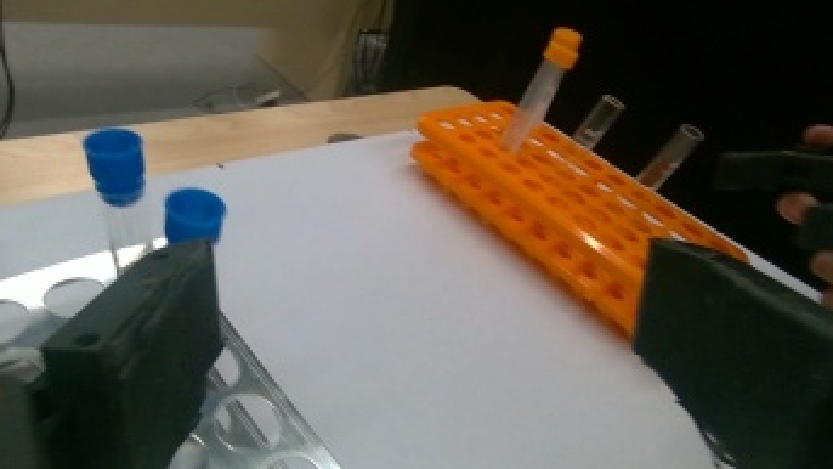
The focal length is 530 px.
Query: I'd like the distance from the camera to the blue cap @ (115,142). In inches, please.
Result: 5.9 inches
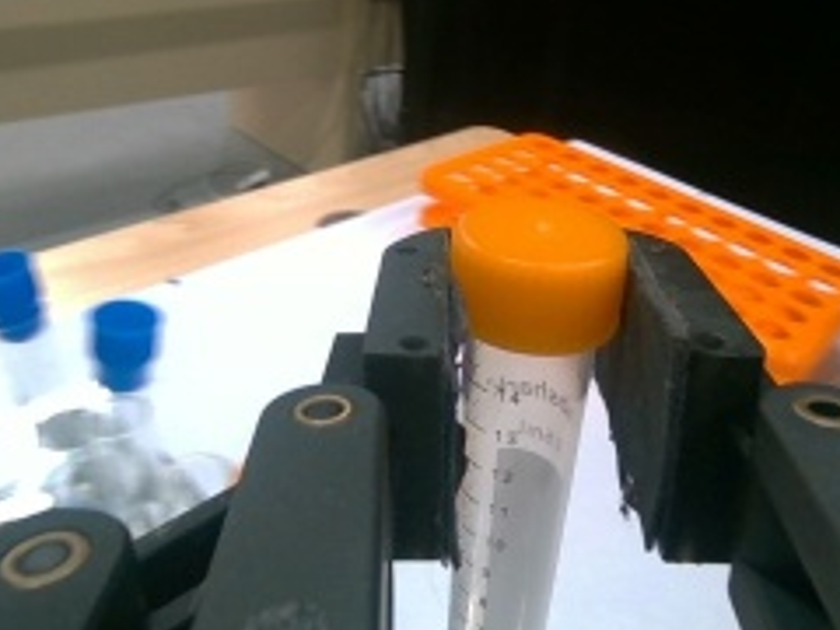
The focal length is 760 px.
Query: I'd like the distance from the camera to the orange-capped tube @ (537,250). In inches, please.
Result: 3.9 inches
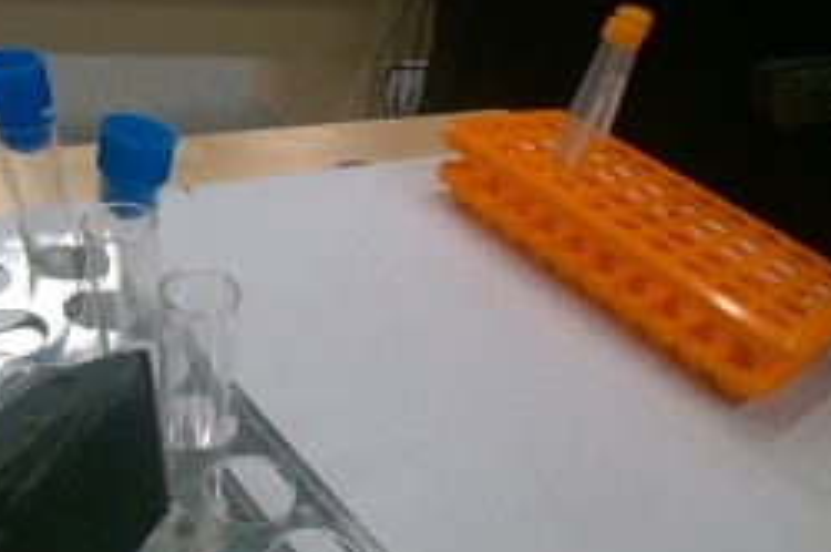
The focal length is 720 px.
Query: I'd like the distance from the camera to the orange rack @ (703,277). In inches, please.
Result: 13.9 inches
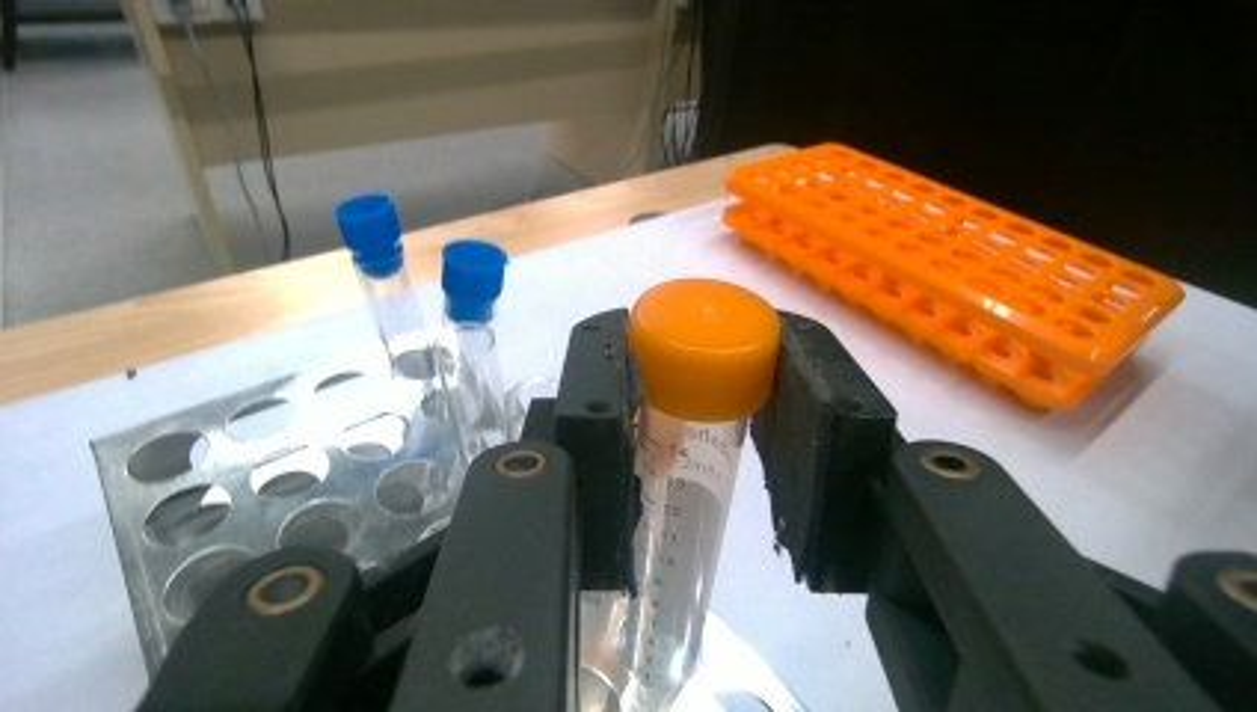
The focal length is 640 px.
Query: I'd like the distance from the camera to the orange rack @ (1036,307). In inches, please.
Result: 12.7 inches
